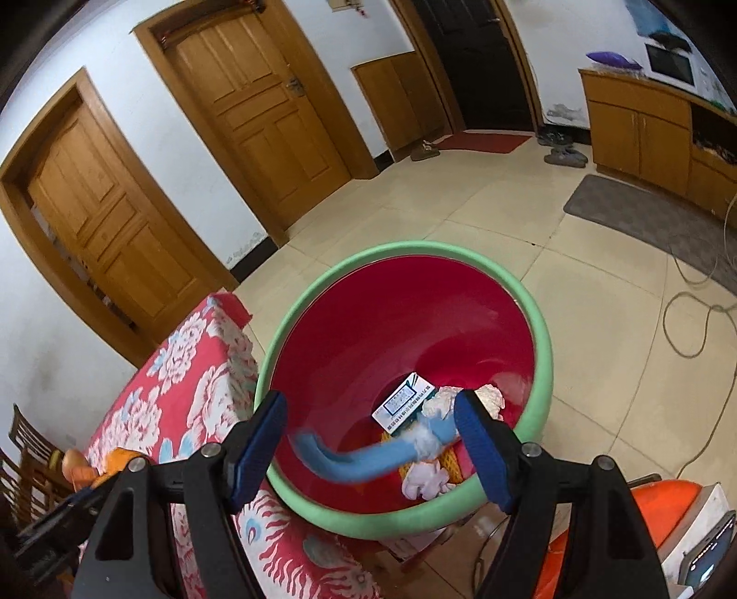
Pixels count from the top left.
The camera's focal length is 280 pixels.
Give a pixel on the green-rimmed red plastic bin, and its distance along the optical axis in mm.
(537, 323), 156 mm
How far from the camera would you say the spot at pixel (165, 195) is? Tell me briefly.
1213 mm.
distance camera the spot at pixel (387, 307)
Answer in a sentence.
I'd say 308 mm.
